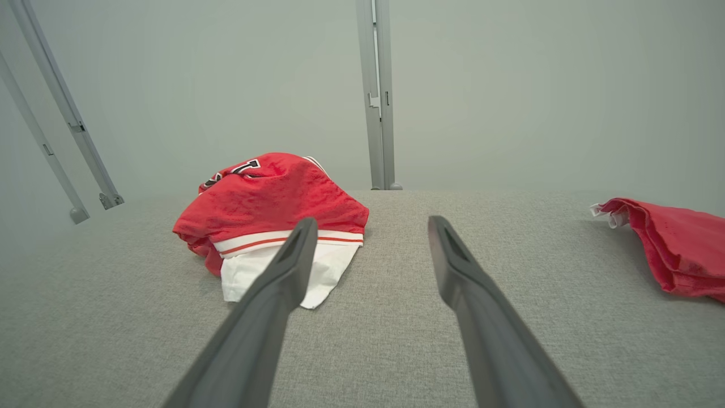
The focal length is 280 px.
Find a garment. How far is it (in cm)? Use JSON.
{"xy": [272, 198], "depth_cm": 29.5}
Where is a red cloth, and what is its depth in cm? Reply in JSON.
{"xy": [674, 243], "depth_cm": 24.0}
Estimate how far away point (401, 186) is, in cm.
84.5
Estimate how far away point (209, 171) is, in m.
0.924
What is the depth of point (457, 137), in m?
0.748
